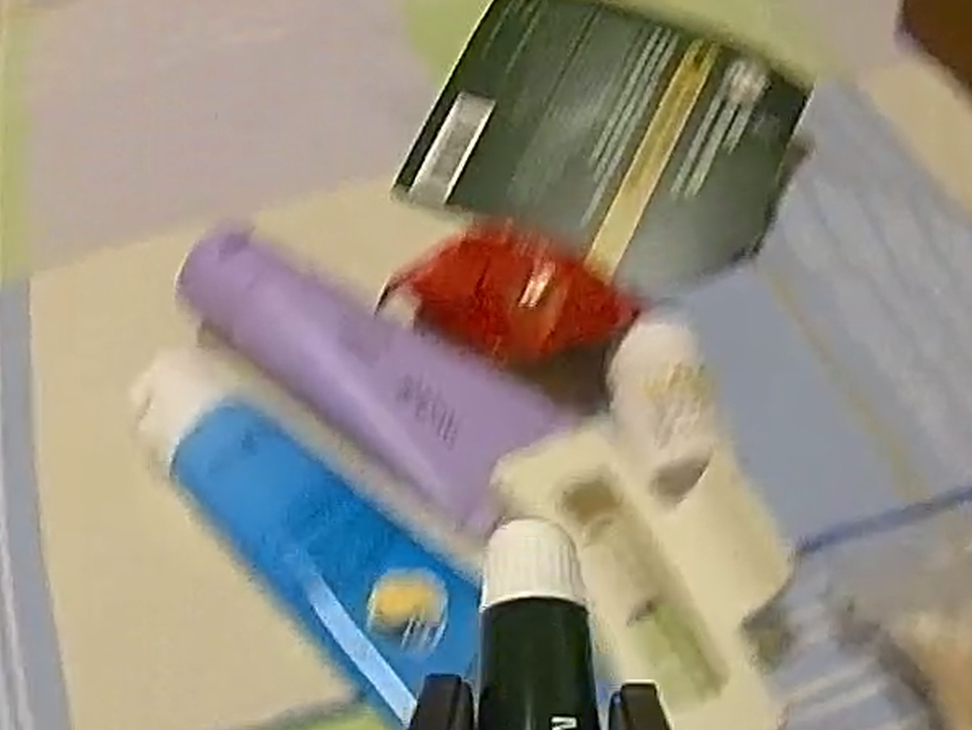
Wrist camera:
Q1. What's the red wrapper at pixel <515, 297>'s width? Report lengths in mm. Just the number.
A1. 36

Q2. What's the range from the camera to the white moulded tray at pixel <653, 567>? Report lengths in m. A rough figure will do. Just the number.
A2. 0.27

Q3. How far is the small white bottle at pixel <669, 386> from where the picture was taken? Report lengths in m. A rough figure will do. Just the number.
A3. 0.30

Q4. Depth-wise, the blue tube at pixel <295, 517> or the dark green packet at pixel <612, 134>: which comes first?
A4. blue tube

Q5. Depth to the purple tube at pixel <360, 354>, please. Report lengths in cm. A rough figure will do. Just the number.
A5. 31

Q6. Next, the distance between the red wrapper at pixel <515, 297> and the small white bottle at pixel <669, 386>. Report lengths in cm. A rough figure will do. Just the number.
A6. 5

